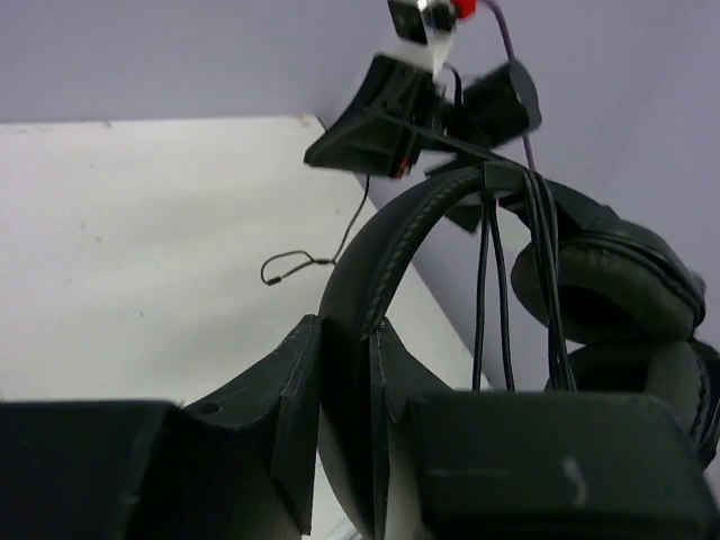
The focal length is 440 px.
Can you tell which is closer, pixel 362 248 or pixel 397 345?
pixel 397 345

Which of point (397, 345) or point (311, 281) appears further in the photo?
point (311, 281)

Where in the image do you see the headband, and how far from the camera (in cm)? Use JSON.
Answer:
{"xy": [387, 253], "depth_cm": 12.6}

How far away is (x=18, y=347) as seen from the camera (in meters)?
0.482

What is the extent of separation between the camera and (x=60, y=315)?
51.9cm

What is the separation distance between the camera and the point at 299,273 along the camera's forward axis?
29.36 inches

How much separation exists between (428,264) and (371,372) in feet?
2.803

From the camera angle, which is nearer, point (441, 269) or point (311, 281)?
point (311, 281)

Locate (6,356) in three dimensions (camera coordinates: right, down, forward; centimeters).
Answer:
(-38.8, 8.7, 47.2)

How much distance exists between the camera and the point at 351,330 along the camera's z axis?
0.395 feet

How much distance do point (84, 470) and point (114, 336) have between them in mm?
588

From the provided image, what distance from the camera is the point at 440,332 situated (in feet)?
2.826

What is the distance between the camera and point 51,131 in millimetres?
627

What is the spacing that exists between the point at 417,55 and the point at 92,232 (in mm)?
484

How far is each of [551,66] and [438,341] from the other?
0.509m

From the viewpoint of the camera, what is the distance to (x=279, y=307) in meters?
0.691

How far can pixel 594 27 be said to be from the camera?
2.099ft

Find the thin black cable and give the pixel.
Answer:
[503, 293]

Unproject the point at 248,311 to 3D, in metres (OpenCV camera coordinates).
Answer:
(-0.172, 0.053, 0.659)
